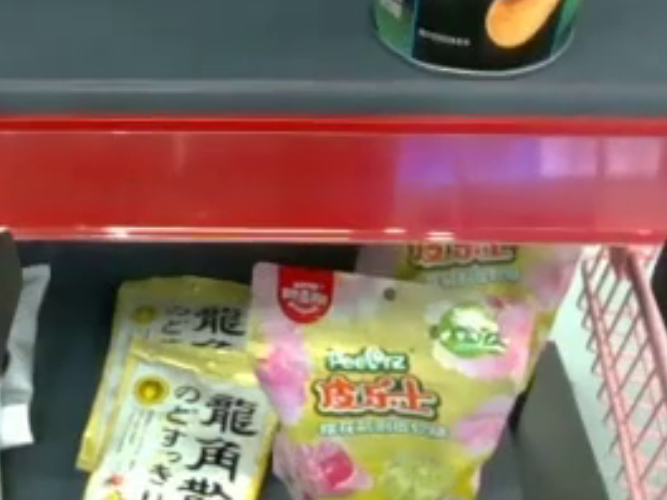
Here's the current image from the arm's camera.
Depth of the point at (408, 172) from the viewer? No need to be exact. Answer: 26 centimetres
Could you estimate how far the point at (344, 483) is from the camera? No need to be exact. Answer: 56 centimetres
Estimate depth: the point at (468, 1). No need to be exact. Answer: 24 centimetres
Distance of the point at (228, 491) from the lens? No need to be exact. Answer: 59 centimetres
